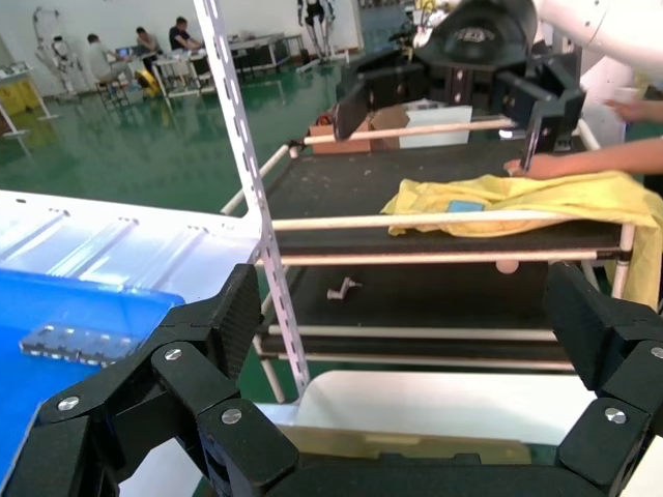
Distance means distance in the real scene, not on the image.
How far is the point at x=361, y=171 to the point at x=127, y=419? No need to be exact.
143cm
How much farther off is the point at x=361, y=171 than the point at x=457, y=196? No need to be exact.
35cm
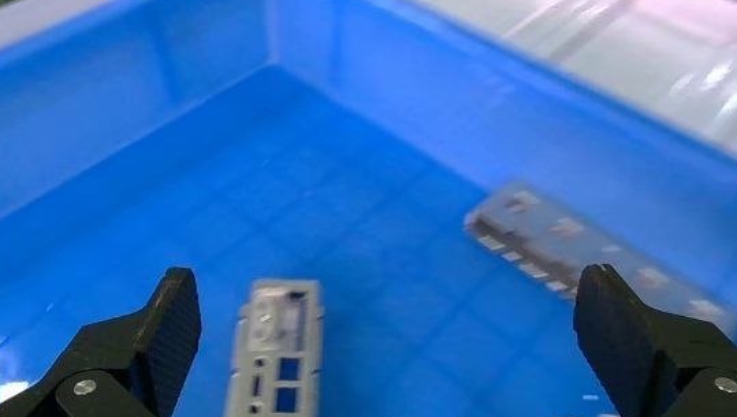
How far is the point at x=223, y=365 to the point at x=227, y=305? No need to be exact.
3cm
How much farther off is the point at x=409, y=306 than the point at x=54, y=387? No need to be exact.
17cm
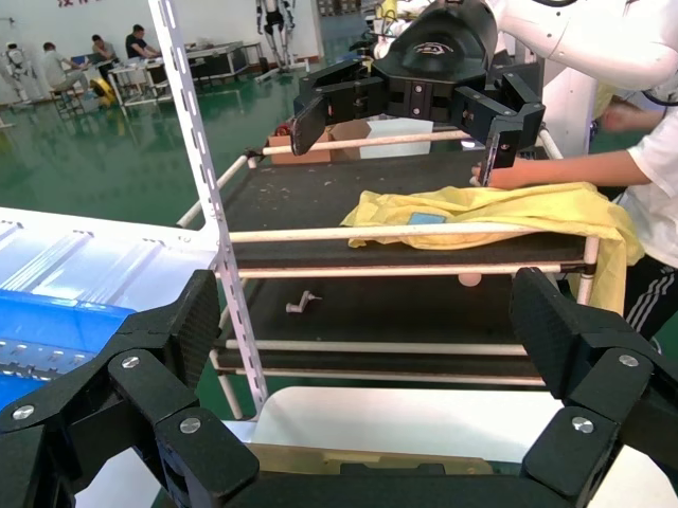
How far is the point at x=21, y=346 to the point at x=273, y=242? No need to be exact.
76cm
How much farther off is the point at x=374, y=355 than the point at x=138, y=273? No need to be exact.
58cm
